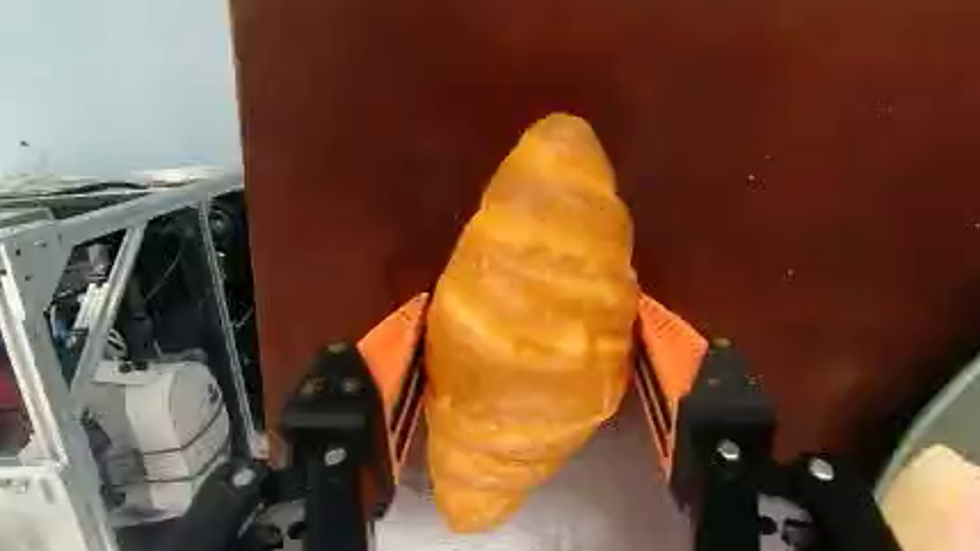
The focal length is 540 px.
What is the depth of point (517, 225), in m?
0.158
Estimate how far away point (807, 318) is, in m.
0.204
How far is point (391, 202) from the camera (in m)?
0.187
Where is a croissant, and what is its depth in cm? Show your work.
Pixel: (533, 312)
Endpoints: (531, 126), (531, 488)
Apparent size = 488 - 126 = 362 px
Physical size ≈ 11.3 cm
Distance = focal length * physical size / apparent size = 540 * 11.3 / 362 = 16.9 cm
